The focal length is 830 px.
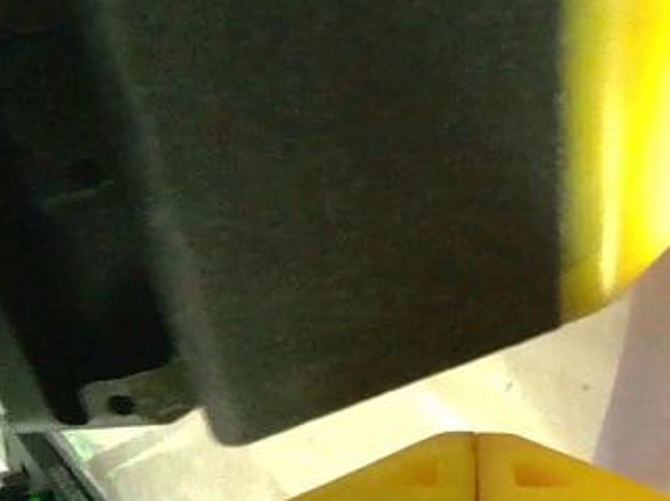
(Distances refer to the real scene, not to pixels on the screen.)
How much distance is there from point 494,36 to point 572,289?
0.94 inches

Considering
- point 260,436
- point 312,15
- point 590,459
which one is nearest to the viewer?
point 312,15

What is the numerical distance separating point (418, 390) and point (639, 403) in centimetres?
5.1

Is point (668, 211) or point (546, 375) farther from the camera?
point (546, 375)

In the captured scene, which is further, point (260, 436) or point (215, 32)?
point (260, 436)

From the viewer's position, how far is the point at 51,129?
0.066m

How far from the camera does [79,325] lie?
3.17 inches

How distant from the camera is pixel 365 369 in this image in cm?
7.2

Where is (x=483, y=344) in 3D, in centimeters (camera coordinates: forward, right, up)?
(7.0, 1.3, -0.8)

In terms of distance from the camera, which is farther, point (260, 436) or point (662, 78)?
point (260, 436)

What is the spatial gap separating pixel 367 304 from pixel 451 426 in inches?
3.31

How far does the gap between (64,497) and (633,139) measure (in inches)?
14.40

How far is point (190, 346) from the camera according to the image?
0.236 ft

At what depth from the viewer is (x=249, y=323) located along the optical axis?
0.069 m

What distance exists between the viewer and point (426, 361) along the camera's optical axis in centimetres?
7.1

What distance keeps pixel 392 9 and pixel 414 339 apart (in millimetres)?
29

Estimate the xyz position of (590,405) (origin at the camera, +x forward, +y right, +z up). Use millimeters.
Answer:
(115, 36, -22)

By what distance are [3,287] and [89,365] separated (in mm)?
13

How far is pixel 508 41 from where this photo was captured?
0.053 meters

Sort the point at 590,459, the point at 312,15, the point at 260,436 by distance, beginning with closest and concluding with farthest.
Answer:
the point at 312,15 → the point at 260,436 → the point at 590,459

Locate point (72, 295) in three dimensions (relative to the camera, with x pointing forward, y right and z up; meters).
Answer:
(0.078, -0.023, -0.004)

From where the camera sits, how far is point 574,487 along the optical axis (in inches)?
3.00

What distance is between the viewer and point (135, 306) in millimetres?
80
